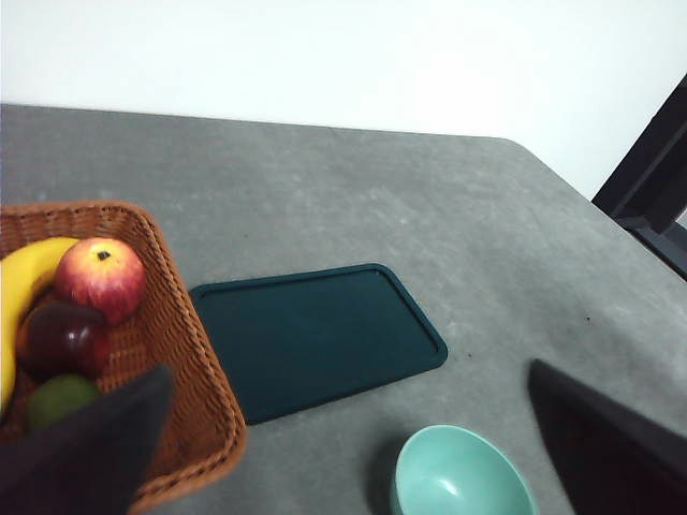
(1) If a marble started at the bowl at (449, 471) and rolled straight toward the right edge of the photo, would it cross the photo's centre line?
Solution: no
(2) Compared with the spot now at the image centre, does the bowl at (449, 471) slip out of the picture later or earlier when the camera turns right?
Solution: later
